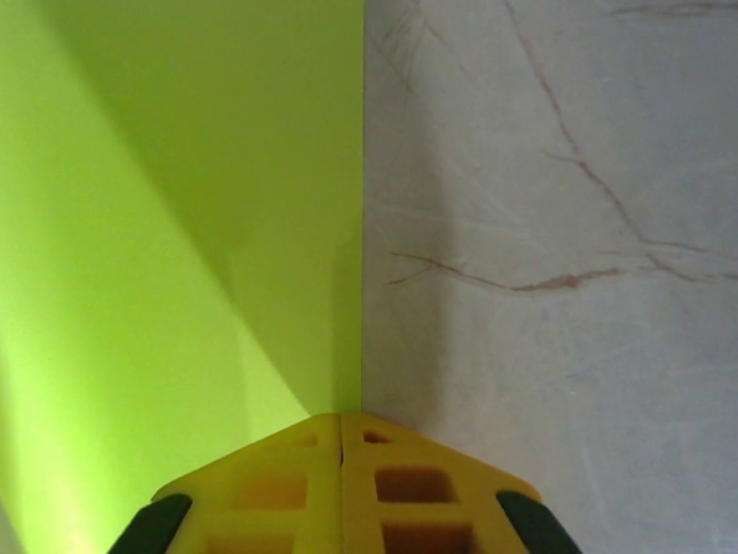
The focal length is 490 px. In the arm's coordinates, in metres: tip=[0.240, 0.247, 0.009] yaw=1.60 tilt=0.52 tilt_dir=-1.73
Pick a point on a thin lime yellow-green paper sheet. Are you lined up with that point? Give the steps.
Thin lime yellow-green paper sheet: at (153, 115)
Going straight down, the gripper lands at: (343, 439)
Gap right in the picture ≈ -0.035 m
Gap up in the picture ≈ 0.059 m
Picture right, in the arm's axes = (cos(yaw), sin(yaw)) = (cos(1.60), sin(1.60)) = (-0.029, 1.000)
Picture up, in the arm's axes = (-sin(yaw), cos(yaw)) = (-1.000, -0.029)
Move = gap right × picture right + gap up × picture up = -0.035 × (-0.029, 1.000) + 0.059 × (-1.000, -0.029) = (-0.058, -0.037) m
Target = tip + move = (0.240, 0.247) + (-0.058, -0.037) = (0.182, 0.210) m
Length of the move = √((-0.058)² + (-0.037)²) = 0.069 m
Lined up (within 0.02 m)? 0.069 ≥ 0.02, so no
